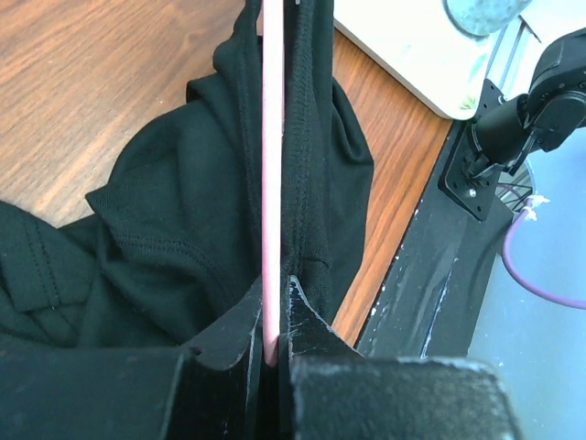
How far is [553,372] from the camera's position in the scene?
1.258 feet

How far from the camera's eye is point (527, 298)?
1.300 ft

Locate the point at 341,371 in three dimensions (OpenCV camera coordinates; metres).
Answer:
(0.004, 0.014, 0.033)

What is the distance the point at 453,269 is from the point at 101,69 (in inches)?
13.72

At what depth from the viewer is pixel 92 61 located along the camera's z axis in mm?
246

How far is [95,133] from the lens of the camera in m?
0.236

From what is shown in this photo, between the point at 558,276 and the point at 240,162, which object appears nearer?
the point at 240,162

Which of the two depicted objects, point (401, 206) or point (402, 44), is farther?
point (402, 44)

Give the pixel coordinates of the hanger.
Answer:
(270, 137)

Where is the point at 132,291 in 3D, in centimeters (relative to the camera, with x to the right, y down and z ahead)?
(-9.1, 3.8, 19.4)

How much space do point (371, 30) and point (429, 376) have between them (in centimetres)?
42.0

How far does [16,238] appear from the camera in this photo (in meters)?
0.190

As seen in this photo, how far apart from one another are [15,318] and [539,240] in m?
0.511

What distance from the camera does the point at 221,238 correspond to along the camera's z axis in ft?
0.664

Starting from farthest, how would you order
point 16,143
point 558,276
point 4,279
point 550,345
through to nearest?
point 558,276, point 550,345, point 16,143, point 4,279

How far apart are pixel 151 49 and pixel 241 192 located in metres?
0.149

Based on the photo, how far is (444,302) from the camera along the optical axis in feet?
1.109

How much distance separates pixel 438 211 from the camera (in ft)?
1.208
